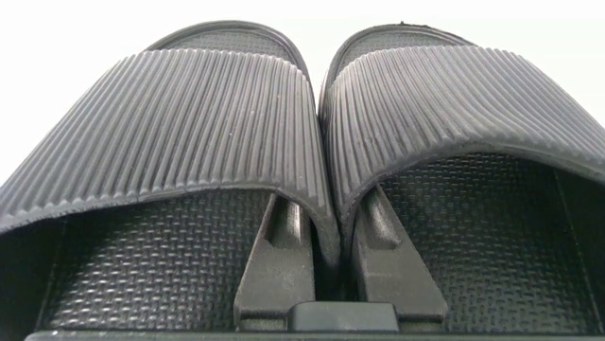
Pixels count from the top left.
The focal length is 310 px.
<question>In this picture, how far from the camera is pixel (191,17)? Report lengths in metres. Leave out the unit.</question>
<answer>0.299</answer>
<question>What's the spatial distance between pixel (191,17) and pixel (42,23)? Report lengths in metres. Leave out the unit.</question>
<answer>0.198</answer>
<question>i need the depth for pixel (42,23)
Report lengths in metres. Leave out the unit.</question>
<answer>0.352</answer>
